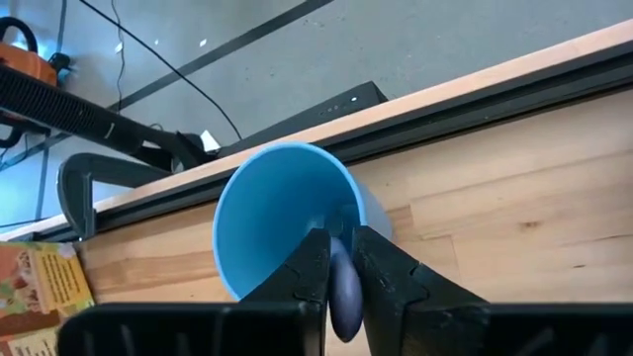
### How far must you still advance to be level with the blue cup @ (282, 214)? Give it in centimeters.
roughly 7.3 cm

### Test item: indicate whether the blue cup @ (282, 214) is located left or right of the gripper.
left

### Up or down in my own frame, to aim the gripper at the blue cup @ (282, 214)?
down

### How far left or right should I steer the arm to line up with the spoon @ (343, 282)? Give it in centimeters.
left by 0.3 cm

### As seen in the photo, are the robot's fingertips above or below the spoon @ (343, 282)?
above

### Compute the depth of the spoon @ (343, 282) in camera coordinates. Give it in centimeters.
roughly 8.4 cm

